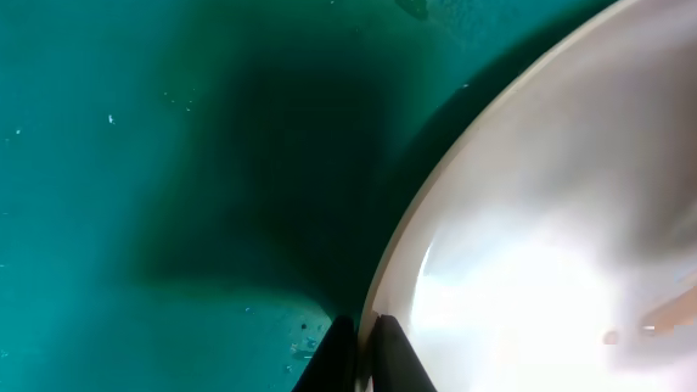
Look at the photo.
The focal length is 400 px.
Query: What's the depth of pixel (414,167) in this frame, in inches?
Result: 3.4 inches
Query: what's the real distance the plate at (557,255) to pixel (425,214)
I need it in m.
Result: 0.036 metres
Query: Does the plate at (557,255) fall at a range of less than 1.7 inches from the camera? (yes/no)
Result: no
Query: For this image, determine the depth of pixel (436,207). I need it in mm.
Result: 87 millimetres
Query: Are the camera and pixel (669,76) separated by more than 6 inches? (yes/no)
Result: no
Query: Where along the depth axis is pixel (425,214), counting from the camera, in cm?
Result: 8.8 centimetres
